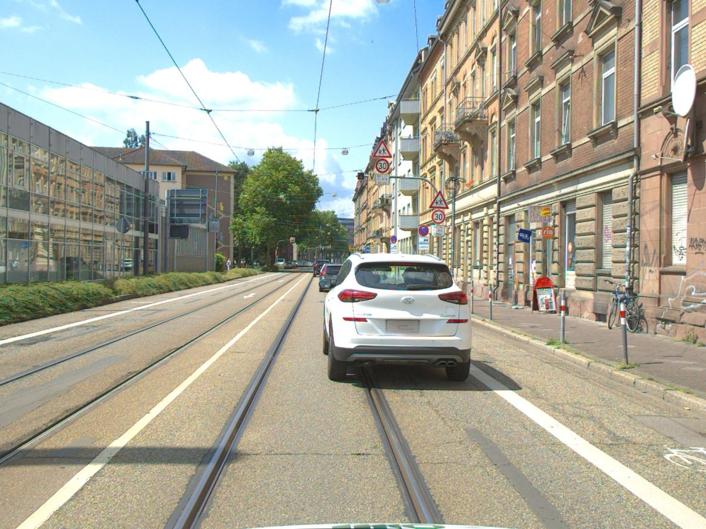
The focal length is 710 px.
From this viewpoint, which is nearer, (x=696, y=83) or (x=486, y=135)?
(x=696, y=83)

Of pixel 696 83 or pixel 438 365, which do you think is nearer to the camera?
pixel 438 365

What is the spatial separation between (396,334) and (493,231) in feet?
78.4

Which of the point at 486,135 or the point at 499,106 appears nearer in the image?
the point at 499,106

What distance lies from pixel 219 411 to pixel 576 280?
1543cm

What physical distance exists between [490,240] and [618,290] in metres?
14.2

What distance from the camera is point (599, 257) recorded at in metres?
19.2

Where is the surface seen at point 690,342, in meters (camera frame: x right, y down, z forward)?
(6.48, 1.44, 13.73)

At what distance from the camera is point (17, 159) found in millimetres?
30361

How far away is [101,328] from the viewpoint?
16384 mm

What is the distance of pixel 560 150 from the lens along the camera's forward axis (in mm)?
21708

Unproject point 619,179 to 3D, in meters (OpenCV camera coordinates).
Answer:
(6.61, -2.02, 17.67)

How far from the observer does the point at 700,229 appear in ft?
46.0

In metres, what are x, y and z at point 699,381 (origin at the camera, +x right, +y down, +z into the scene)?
(4.62, 1.49, 9.52)

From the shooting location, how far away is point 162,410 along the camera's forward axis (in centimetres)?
728

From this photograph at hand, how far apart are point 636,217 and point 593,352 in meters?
5.28

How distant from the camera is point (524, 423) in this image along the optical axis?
281 inches

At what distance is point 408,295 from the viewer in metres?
8.38

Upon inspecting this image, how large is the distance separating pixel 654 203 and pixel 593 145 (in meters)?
3.89

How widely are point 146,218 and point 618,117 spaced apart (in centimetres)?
3846

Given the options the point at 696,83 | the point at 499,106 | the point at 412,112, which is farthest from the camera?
the point at 412,112

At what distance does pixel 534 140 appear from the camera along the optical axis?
25249mm

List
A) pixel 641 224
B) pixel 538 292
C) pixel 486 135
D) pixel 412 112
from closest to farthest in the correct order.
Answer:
pixel 641 224
pixel 538 292
pixel 486 135
pixel 412 112
